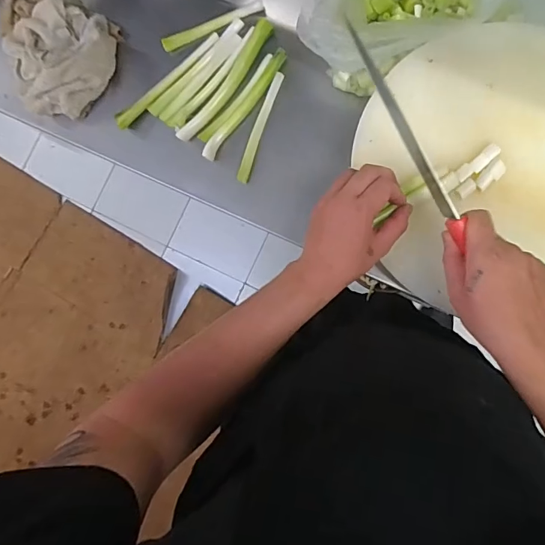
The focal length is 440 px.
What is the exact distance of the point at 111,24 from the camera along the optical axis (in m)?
0.67

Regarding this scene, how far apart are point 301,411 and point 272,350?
0.376ft

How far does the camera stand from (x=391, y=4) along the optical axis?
0.56 meters

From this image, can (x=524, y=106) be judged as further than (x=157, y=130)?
No

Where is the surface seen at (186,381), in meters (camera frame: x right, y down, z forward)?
(-0.073, 0.094, 0.426)

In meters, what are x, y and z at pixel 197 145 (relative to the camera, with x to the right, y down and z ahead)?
(-0.110, -0.191, 0.657)

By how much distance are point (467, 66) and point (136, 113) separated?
475 millimetres

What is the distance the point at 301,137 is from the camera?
2.203 ft

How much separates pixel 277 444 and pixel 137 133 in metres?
0.52

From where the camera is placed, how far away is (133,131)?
672 millimetres

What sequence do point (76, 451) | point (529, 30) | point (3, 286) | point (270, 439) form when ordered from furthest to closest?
point (3, 286), point (529, 30), point (76, 451), point (270, 439)

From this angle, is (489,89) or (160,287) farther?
(160,287)

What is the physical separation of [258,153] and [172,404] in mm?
378

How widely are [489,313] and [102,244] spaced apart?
4.913ft

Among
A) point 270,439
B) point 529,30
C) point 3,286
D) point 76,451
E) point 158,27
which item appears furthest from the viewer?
point 3,286

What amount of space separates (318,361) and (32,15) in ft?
2.15

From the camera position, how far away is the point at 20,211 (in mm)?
1700

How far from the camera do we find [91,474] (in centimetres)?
35.1

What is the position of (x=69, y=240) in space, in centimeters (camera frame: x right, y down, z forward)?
(-70.0, -12.5, 166.2)

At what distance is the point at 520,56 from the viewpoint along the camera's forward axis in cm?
46.2

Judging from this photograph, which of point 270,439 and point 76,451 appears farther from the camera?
point 76,451

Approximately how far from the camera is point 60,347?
1.71 meters

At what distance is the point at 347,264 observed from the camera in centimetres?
46.0
